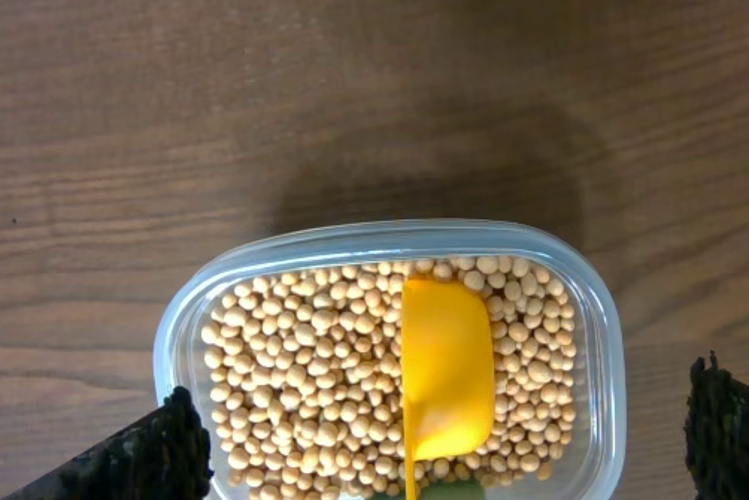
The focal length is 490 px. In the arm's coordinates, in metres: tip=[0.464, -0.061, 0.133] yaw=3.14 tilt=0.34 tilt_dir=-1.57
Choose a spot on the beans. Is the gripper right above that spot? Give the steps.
Beans: at (302, 376)
Going straight down, the gripper lands at: (431, 338)
Offset right in the picture ≈ -0.048 m
Offset up in the picture ≈ -0.018 m
Picture right, in the arm's axes = (cos(yaw), sin(yaw)) = (cos(3.14), sin(3.14)) = (-1.000, 0.002)
Picture up, in the arm's axes = (-sin(yaw), cos(yaw)) = (-0.002, -1.000)
Move = offset right * picture right + offset up * picture up = -0.048 * (-1.000, 0.002) + (-0.018) * (-0.002, -1.000) = (0.048, 0.018) m
New position = tip + move = (0.464, -0.061) + (0.048, 0.018) = (0.512, -0.043) m
Length of the move = sqrt(0.048^2 + 0.018^2) = 0.051 m
Lined up (within 0.02 m)? 0.051 >= 0.02, so no
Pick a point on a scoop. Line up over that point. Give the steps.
Scoop: at (446, 378)
Going straight down, the gripper lands at: (431, 338)
Offset right in the picture ≈ 0.005 m
Offset up in the picture ≈ -0.013 m
Picture right, in the arm's axes = (cos(yaw), sin(yaw)) = (cos(3.14), sin(3.14)) = (-1.000, 0.002)
Picture up, in the arm's axes = (-sin(yaw), cos(yaw)) = (-0.002, -1.000)
Move = offset right * picture right + offset up * picture up = 0.005 * (-1.000, 0.002) + (-0.013) * (-0.002, -1.000) = (-0.005, 0.013) m
New position = tip + move = (0.464, -0.061) + (-0.005, 0.013) = (0.459, -0.048) m
Length of the move = sqrt((-0.005)^2 + 0.013^2) = 0.014 m
Lined up already (within 0.02 m)? 0.014 < 0.02, so yes
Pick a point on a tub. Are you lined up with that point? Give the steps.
Tub: at (602, 358)
Going straight down, the gripper lands at: (431, 338)
Offset right in the picture ≈ 0.059 m
Offset up in the picture ≈ -0.007 m
Picture right, in the arm's axes = (cos(yaw), sin(yaw)) = (cos(3.14), sin(3.14)) = (-1.000, 0.002)
Picture up, in the arm's axes = (-sin(yaw), cos(yaw)) = (-0.002, -1.000)
Move = offset right * picture right + offset up * picture up = 0.059 * (-1.000, 0.002) + (-0.007) * (-0.002, -1.000) = (-0.059, 0.007) m
New position = tip + move = (0.464, -0.061) + (-0.059, 0.007) = (0.405, -0.054) m
Length of the move = sqrt((-0.059)^2 + 0.007^2) = 0.059 m
Lined up (within 0.02 m)? 0.059 >= 0.02, so no
